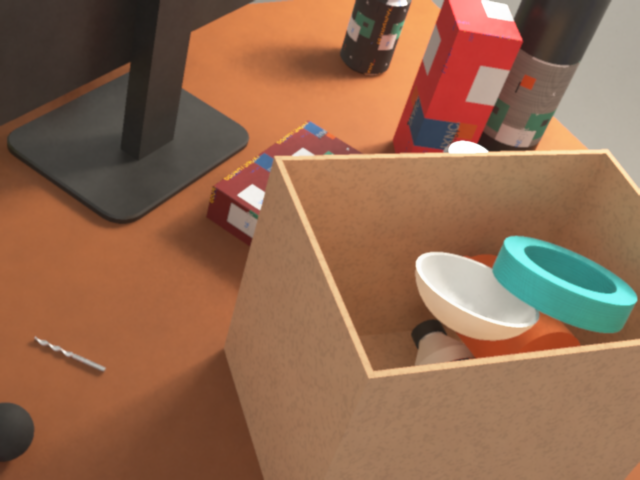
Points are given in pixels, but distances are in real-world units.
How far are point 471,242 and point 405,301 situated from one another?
3.29 inches

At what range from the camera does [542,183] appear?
77.5 cm

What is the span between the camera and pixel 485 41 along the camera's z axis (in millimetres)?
926

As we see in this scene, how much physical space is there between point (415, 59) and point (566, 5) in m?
0.318

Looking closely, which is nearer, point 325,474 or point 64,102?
point 325,474

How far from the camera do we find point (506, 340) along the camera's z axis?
2.359 ft

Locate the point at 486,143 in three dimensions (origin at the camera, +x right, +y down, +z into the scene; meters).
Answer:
(0.197, -0.114, 1.087)

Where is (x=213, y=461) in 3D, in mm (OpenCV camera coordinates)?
(-84, 175, 724)

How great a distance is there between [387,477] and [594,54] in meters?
2.362

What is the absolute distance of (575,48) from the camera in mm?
991

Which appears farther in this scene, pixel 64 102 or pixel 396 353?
pixel 64 102

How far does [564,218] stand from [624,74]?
2052 mm

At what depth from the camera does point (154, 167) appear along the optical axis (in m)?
0.944

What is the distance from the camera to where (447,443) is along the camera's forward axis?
2.055ft

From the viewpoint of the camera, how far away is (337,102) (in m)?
1.127

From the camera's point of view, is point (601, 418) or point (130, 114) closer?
point (601, 418)

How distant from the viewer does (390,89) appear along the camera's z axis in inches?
46.32
